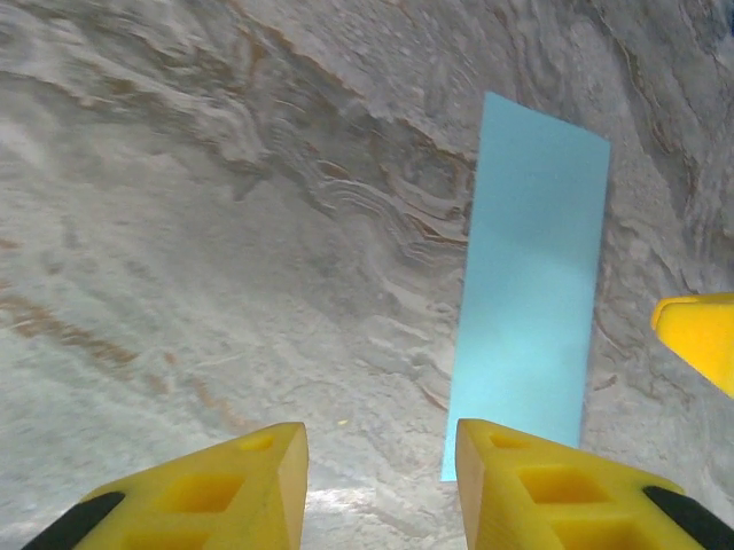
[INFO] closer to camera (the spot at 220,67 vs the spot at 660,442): spot at 220,67
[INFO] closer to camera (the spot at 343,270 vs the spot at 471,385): spot at 343,270
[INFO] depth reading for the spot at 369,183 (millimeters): 197
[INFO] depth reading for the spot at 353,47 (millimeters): 193
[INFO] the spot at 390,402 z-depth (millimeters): 204
